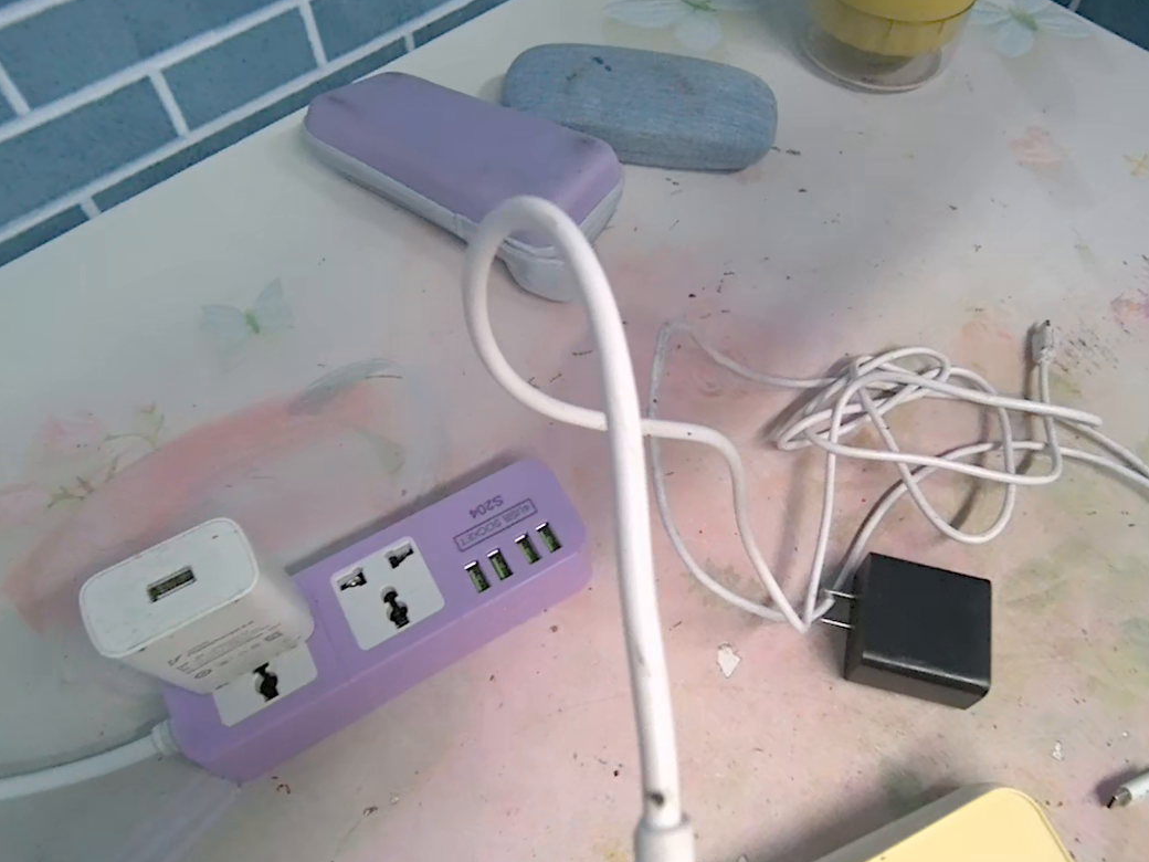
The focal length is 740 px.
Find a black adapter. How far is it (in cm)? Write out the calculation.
Pixel: (916, 626)
Opposite edges: (896, 693), (927, 565)
Size in the image = √((927 - 896)² + (693 - 565)²) = 132 px
Actual size ≈ 4.9 cm
Distance from the camera = focal length × actual size / size in the image = 740 × 4.9 / 132 = 27.5 cm
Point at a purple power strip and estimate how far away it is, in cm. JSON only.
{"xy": [431, 597], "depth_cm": 27.8}
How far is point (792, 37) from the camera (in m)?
0.506
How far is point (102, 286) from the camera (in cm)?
37.0
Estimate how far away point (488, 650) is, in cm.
30.1
